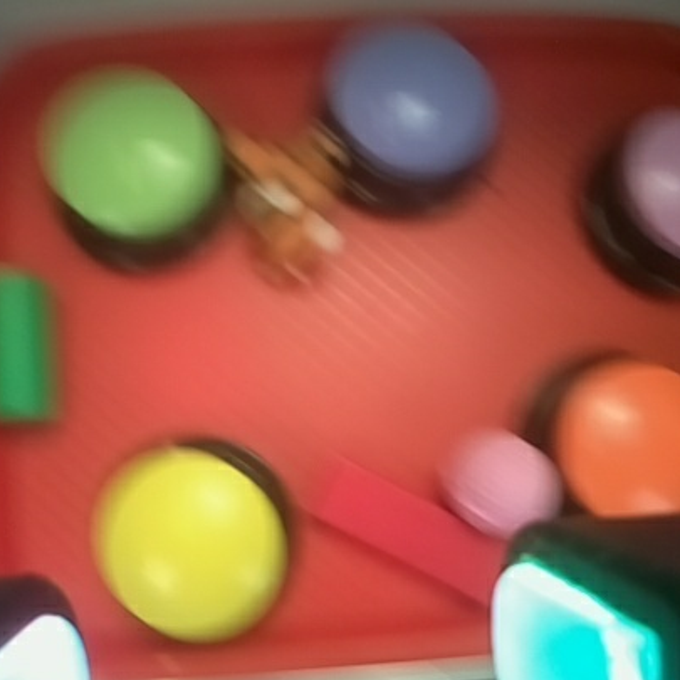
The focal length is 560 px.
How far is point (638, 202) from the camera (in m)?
0.237
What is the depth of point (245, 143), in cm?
23.9
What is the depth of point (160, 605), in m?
0.212
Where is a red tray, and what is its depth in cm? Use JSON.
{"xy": [432, 331], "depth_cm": 25.8}
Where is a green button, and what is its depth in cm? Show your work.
Pixel: (133, 158)
Opposite edges: (75, 209), (187, 97)
Size in pixels = √((187 - 75)² + (209 - 97)²) = 158 px
Real size ≈ 6.7 cm
Distance = focal length × real size / size in pixels = 560 × 6.7 / 158 = 23.7 cm
